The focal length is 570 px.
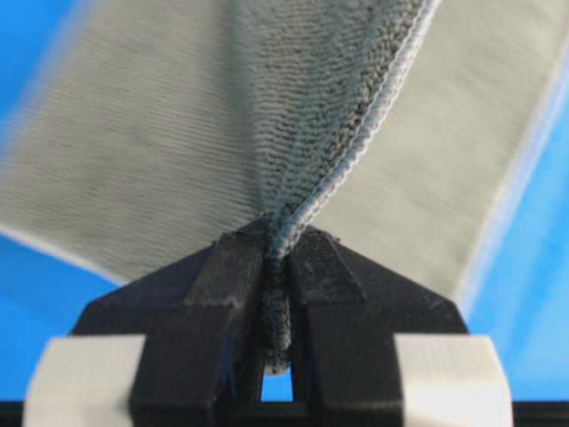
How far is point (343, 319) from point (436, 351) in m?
0.016

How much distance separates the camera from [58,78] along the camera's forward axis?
10.54 inches

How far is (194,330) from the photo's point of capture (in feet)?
0.292

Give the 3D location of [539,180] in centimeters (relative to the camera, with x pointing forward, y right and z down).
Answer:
(31.1, 13.9, -1.8)

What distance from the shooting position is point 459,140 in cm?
28.8

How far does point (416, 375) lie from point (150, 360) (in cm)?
3.7

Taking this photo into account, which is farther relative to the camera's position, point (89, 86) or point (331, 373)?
point (89, 86)

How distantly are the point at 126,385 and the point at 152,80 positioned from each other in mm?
212

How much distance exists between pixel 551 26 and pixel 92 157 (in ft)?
0.808

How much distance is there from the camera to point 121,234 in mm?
250

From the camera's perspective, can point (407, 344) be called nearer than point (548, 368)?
Yes

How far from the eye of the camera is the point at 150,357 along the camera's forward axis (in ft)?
0.270

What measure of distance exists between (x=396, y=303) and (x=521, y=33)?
0.839 ft

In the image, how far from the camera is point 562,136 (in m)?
0.313

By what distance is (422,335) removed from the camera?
8.8 cm

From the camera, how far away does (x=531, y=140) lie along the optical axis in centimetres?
29.7

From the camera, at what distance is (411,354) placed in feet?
0.276

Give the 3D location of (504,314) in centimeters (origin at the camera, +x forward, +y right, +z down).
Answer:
(30.6, 11.7, 5.4)

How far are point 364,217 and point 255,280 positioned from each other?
0.542ft

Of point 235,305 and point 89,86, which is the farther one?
point 89,86

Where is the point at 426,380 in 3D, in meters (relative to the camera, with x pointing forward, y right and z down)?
(0.077, 0.019, 0.023)
